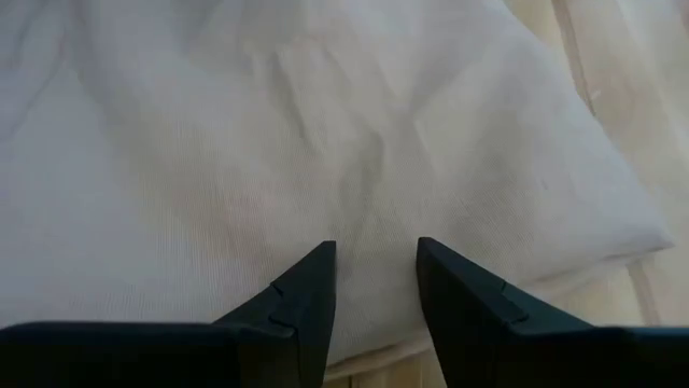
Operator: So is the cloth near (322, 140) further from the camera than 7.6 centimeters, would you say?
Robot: Yes
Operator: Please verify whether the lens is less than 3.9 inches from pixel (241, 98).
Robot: No
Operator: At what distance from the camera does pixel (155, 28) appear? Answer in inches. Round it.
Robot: 6
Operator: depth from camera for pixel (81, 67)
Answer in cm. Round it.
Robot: 15
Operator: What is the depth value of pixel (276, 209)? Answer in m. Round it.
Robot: 0.12
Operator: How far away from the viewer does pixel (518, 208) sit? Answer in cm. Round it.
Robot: 12
